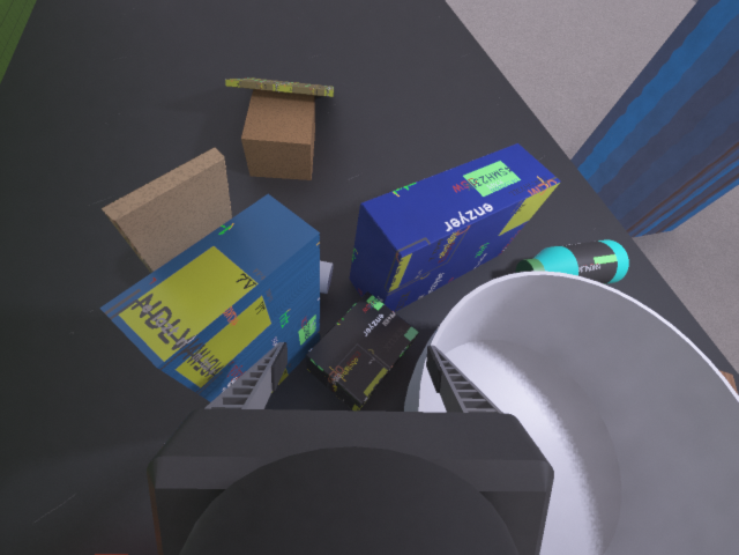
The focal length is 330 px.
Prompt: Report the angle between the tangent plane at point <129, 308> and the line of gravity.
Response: Approximately 90 deg.

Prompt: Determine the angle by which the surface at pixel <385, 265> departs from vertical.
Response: Approximately 0 deg.

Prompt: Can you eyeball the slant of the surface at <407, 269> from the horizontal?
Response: Approximately 90 deg.

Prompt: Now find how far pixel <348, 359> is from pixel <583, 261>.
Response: Approximately 26.6 cm.

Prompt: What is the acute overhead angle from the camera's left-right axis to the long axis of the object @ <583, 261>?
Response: Approximately 13 deg.

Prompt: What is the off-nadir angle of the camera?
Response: Approximately 31 deg.

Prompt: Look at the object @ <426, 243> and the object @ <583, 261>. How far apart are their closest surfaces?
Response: Approximately 2.4 cm.

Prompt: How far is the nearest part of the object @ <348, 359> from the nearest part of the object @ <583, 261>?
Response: Approximately 14.6 cm.

